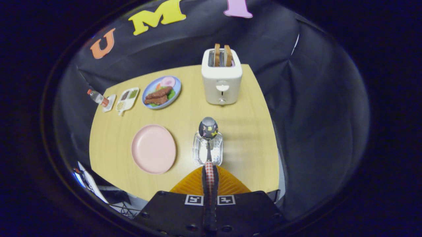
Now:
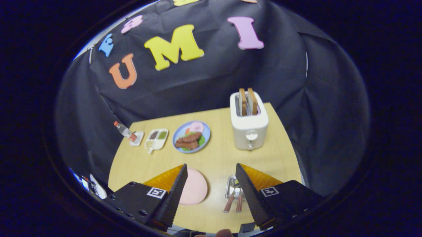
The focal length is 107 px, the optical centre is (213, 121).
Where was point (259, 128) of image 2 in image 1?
[231, 79]
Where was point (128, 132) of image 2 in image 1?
[100, 97]
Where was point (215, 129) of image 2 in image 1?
[187, 83]
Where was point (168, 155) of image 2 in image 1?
[137, 114]
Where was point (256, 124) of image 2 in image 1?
[228, 75]
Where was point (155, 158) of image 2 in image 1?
[126, 119]
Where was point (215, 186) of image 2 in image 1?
[184, 146]
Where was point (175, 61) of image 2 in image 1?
[154, 25]
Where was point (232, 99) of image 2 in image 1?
[206, 53]
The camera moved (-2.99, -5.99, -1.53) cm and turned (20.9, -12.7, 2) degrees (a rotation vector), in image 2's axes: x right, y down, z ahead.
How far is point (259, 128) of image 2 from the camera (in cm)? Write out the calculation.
Match in image 1: (231, 79)
Lens distortion: too large to triangulate
Depth by eye ≈ 30.5 cm
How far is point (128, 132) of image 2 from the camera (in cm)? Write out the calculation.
Match in image 1: (100, 97)
Lens distortion: too large to triangulate
Depth by eye ≈ 51.1 cm
